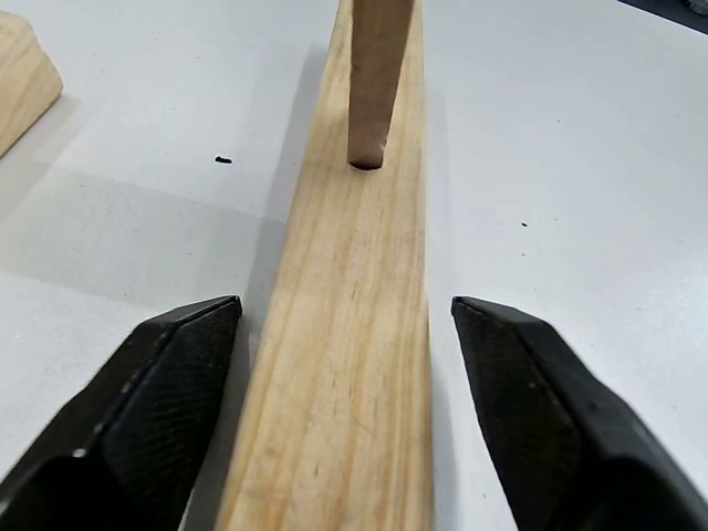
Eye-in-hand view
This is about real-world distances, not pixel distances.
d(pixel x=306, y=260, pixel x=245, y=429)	1.7in
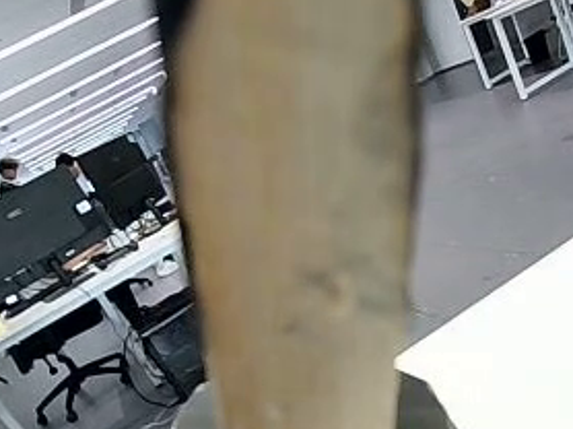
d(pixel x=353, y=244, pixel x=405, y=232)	0.2in
